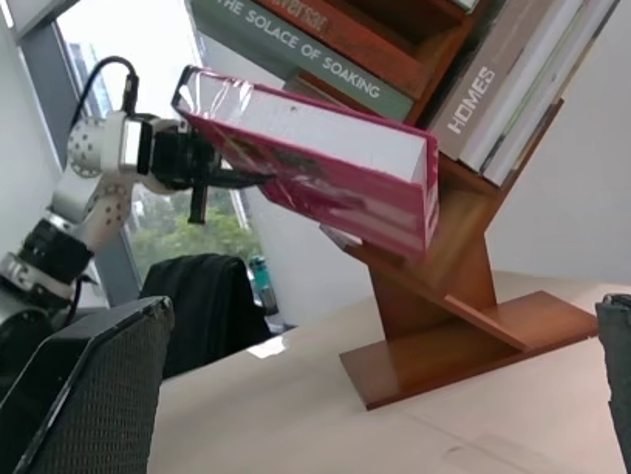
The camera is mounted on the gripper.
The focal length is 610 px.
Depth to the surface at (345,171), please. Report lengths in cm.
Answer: 39.6
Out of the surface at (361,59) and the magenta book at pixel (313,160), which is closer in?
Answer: magenta book at pixel (313,160)
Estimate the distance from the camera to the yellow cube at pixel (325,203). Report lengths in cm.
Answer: not in view
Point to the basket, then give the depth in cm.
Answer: not visible
